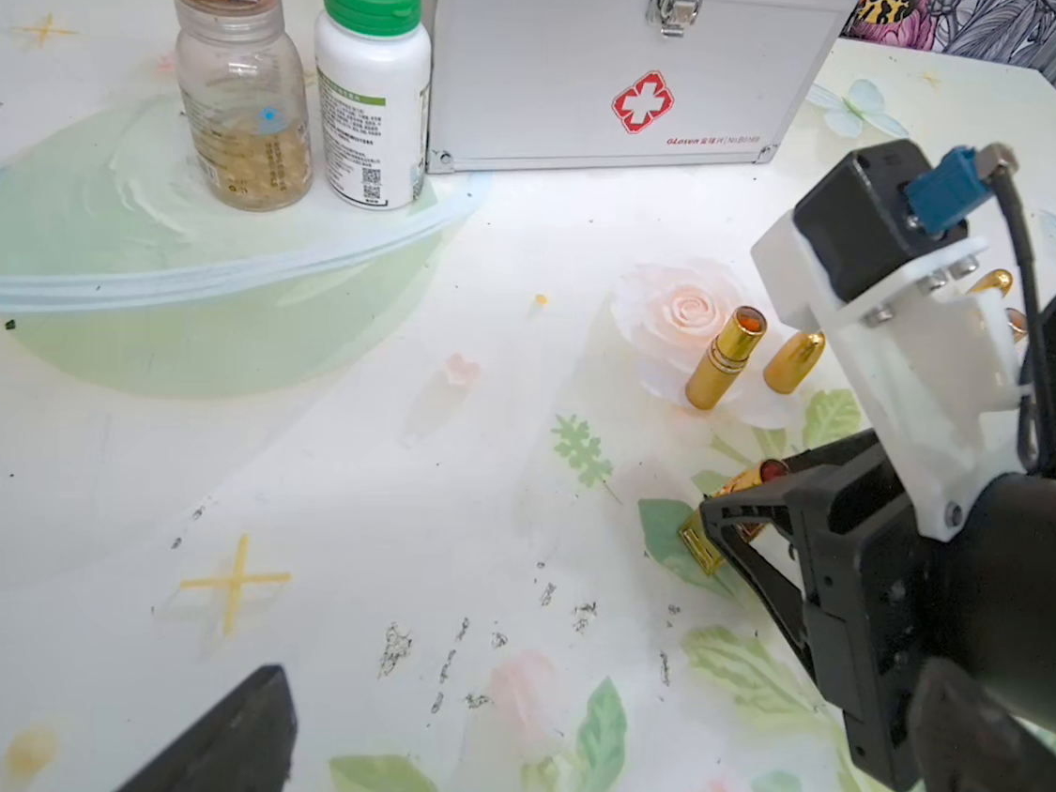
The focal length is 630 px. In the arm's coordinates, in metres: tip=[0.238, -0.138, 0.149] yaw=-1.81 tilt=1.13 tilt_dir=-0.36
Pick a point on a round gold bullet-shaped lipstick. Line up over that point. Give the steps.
Round gold bullet-shaped lipstick: at (727, 354)
Where the gripper would land: (496, 788)
Offset right in the image ≈ 0.086 m
Offset up in the image ≈ 0.158 m
Image right, in the arm's axes = (cos(yaw), sin(yaw)) = (cos(-1.81), sin(-1.81)) = (-0.237, -0.972)
Image up, in the arm's axes = (-sin(yaw), cos(yaw)) = (0.972, -0.237)
Move = offset right × image right + offset up × image up = 0.086 × (-0.237, -0.972) + 0.158 × (0.972, -0.237) = (0.133, -0.121) m
Target = tip + move = (0.238, -0.138) + (0.133, -0.121) = (0.371, -0.259) m
Length of the move = √(0.133² + (-0.121)²) = 0.180 m
Lined up already (within 0.02 m)? 0.180 ≥ 0.02, so no
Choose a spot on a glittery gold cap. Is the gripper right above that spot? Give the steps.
Glittery gold cap: at (796, 361)
Where the gripper would land: (496, 788)
Offset right in the image ≈ 0.136 m
Offset up in the image ≈ 0.177 m
Image right, in the arm's axes = (cos(yaw), sin(yaw)) = (cos(-1.81), sin(-1.81)) = (-0.237, -0.972)
Image up, in the arm's axes = (-sin(yaw), cos(yaw)) = (0.972, -0.237)
Move = offset right × image right + offset up × image up = 0.136 × (-0.237, -0.972) + 0.177 × (0.972, -0.237) = (0.140, -0.174) m
Target = tip + move = (0.238, -0.138) + (0.140, -0.174) = (0.378, -0.312) m
Length of the move = √(0.140² + (-0.174)²) = 0.223 m
Lined up (within 0.02 m)? 0.223 ≥ 0.02, so no
